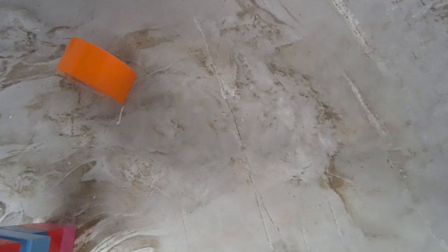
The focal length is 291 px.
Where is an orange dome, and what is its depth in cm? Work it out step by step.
Position in the image: (98, 71)
Opposite edges: (89, 86), (107, 51)
Size in pixels = sqrt((107 - 89)^2 + (86 - 51)^2) = 39 px
Physical size: about 3.3 cm
Depth = focal length * physical size / size in pixels = 291 * 3.3 / 39 = 24.6 cm
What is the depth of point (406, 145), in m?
0.275
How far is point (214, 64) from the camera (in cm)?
29.0
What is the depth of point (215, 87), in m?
0.287
